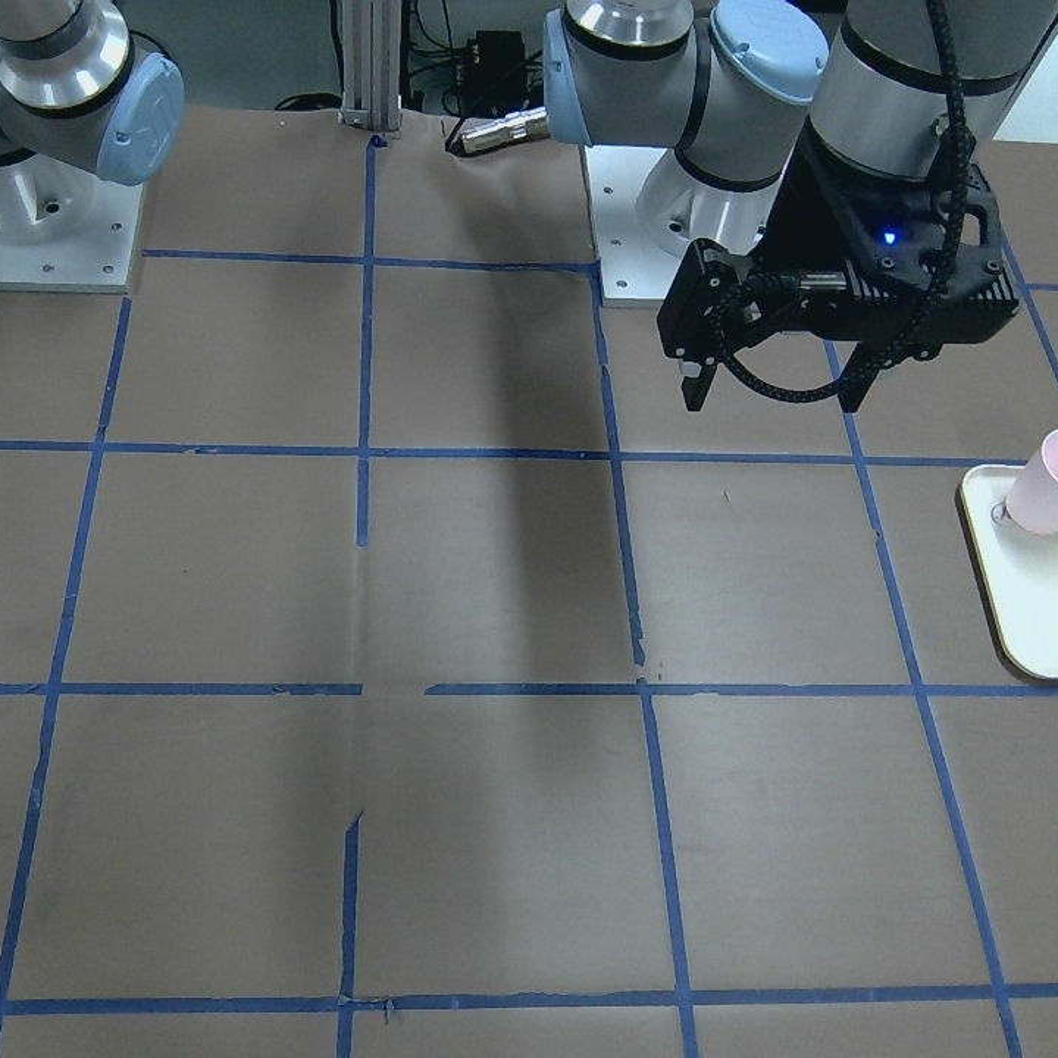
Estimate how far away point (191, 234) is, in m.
1.097
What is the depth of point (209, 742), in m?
0.826
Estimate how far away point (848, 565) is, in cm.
93.5
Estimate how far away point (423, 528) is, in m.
0.932
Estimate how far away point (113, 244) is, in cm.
107.2
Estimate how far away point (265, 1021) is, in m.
0.722
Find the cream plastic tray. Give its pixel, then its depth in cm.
(1052, 597), 92.2 cm
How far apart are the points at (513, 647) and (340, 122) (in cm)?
67.2
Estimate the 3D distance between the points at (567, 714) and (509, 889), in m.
0.150
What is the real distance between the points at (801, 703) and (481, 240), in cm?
58.4
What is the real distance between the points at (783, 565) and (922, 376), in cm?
28.3
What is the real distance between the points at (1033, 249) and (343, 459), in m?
0.817
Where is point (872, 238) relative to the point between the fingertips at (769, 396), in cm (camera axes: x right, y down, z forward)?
-1.2, -4.2, -17.1
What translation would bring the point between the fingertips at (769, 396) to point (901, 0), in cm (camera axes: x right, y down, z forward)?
-1.5, -12.3, -20.4
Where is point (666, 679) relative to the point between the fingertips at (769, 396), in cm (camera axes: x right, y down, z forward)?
-0.1, 20.3, 26.9
